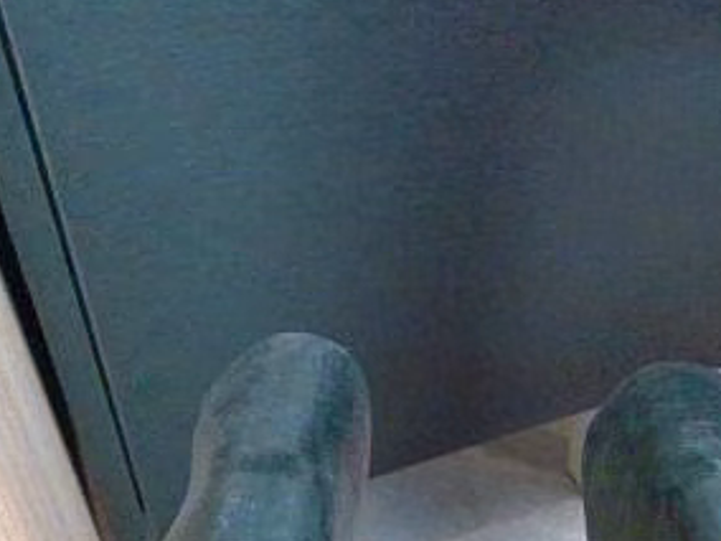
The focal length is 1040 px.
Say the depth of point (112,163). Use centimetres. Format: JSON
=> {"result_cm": 39.2}
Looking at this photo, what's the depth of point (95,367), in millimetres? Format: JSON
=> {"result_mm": 435}
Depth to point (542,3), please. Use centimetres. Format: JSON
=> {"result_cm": 42.0}
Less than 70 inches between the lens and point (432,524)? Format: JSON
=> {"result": true}
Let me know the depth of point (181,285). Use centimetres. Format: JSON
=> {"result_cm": 43.3}
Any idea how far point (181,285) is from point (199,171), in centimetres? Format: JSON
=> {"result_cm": 5.3}
